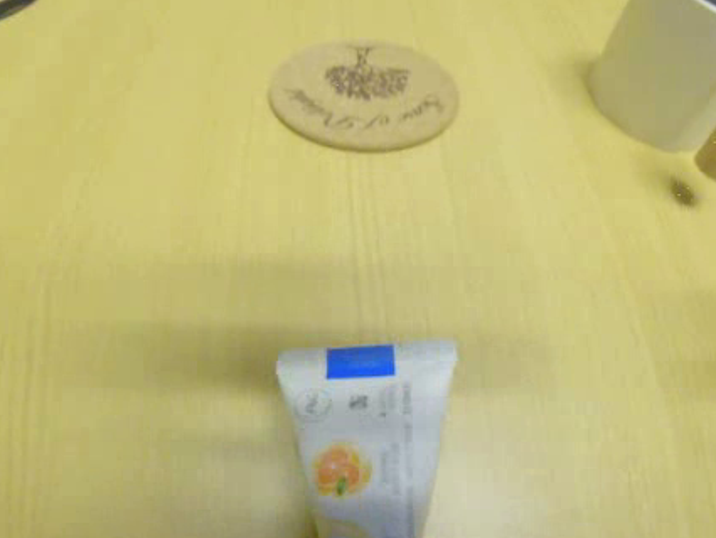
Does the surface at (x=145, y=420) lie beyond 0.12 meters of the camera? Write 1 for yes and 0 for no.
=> 1
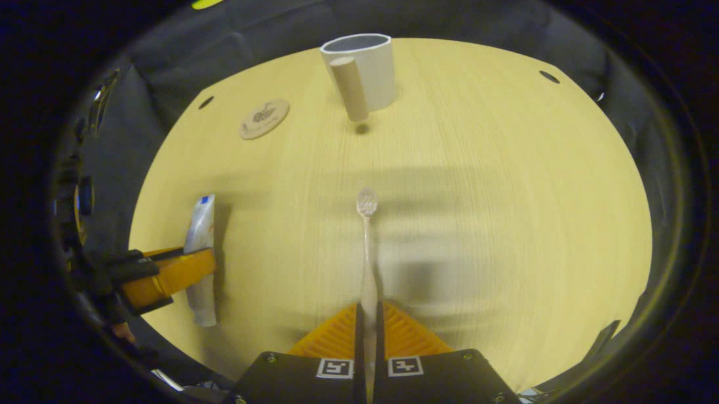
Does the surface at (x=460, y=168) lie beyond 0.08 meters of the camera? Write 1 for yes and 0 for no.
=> 1
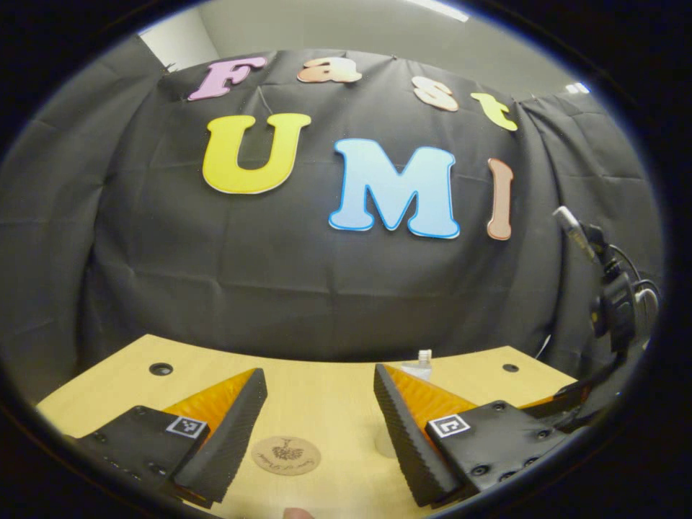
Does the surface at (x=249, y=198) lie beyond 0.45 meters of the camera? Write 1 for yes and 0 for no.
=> 1
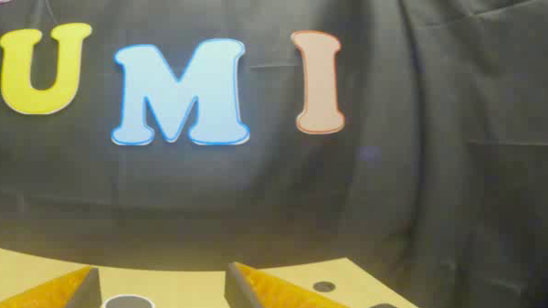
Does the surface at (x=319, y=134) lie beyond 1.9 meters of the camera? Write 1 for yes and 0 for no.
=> 0
